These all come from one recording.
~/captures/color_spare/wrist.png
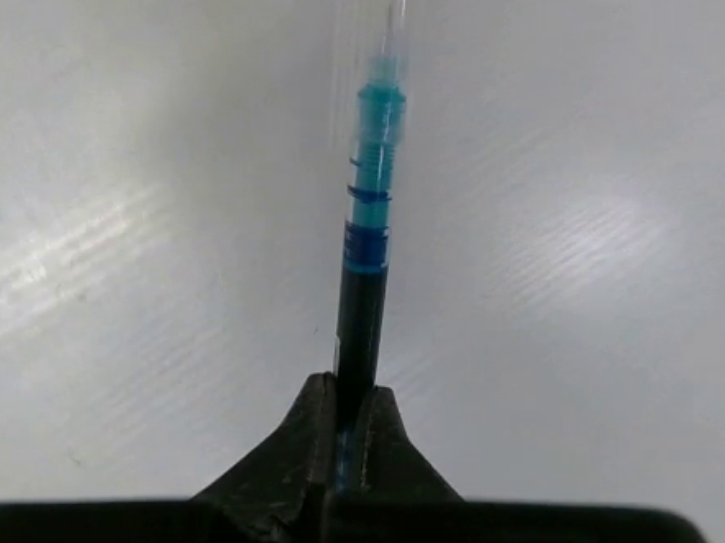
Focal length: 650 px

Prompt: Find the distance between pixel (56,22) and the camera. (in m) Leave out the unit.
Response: 0.189

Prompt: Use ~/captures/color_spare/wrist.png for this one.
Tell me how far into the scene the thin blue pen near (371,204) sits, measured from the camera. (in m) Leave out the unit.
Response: 0.125

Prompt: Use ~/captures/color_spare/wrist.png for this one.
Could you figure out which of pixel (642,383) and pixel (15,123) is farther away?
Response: pixel (642,383)

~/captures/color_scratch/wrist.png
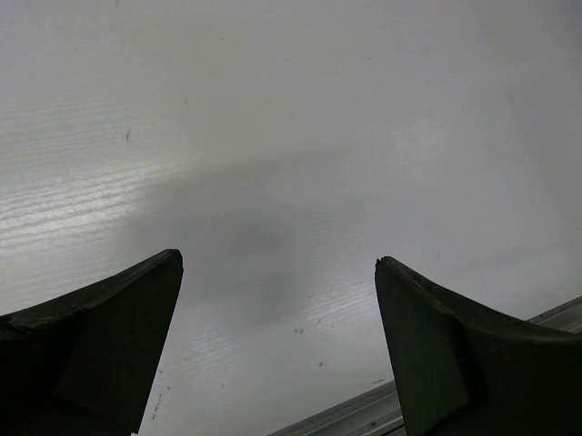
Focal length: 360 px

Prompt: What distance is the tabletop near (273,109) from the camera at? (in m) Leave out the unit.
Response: 0.298

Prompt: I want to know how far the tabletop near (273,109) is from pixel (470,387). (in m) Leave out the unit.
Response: 0.265

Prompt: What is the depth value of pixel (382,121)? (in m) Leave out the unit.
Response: 0.335

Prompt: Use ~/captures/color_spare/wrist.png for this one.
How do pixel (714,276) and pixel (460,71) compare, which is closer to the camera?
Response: pixel (460,71)

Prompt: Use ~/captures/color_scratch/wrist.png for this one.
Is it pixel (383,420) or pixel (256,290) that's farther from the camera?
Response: pixel (383,420)

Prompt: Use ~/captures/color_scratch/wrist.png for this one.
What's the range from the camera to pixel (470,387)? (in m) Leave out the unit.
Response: 0.070

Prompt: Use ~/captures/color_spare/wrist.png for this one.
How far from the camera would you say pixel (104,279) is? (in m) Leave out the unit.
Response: 0.207

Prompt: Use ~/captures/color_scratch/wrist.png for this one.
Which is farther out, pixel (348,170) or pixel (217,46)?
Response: pixel (348,170)

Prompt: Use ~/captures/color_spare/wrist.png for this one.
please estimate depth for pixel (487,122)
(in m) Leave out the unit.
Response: 0.221

